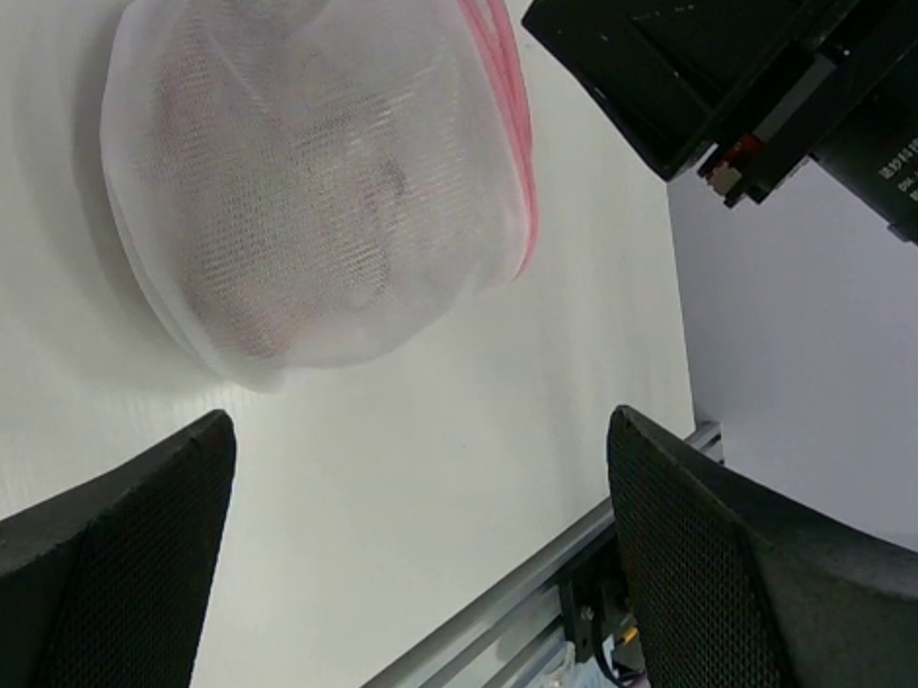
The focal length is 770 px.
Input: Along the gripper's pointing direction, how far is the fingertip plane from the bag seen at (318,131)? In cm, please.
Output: 13.4 cm or so.
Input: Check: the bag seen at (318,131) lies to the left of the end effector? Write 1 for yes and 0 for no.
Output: 1
